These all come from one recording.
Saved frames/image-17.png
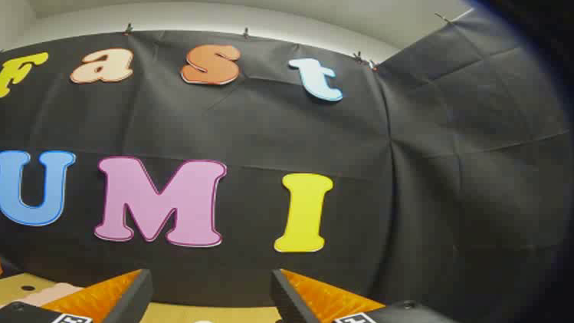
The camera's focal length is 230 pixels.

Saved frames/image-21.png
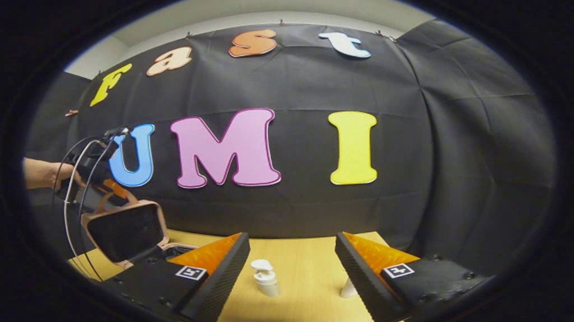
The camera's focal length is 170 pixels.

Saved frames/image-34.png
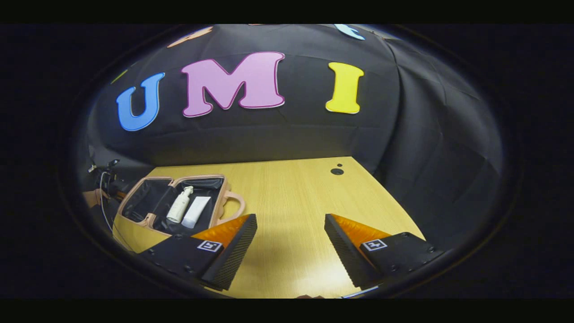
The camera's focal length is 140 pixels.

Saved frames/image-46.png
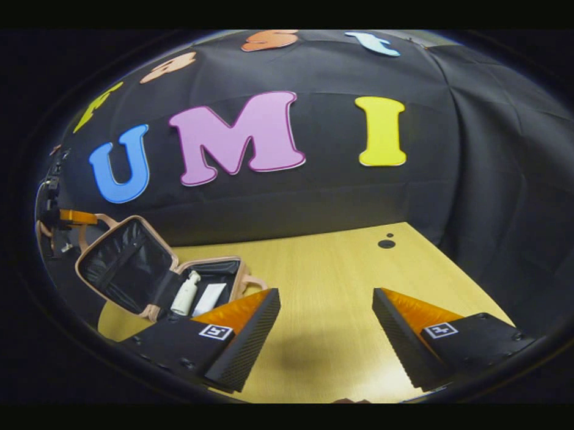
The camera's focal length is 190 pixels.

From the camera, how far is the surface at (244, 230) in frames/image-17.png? The camera is 60 centimetres from the surface at (244, 230) in frames/image-17.png.
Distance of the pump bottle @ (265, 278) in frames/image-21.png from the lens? It's roughly 27 centimetres from the lens.
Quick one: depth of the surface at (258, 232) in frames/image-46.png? It's 63 centimetres away.
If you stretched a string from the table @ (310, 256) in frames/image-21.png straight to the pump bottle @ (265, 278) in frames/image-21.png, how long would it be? About 25 centimetres, straight-line.
